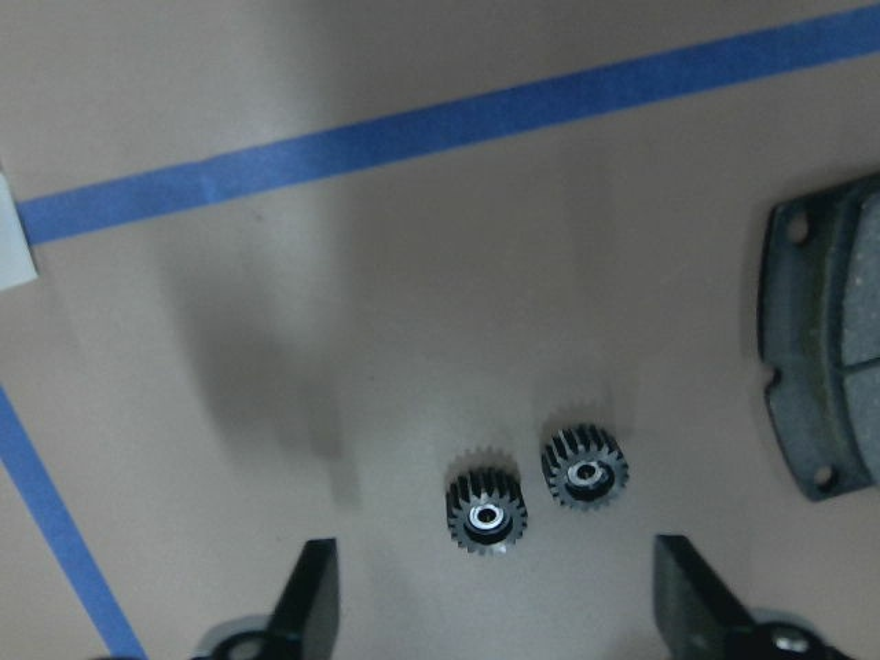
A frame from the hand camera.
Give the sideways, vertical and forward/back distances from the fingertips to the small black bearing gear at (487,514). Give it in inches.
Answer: Estimate: 0.0 inches left, 0.2 inches up and 0.7 inches forward.
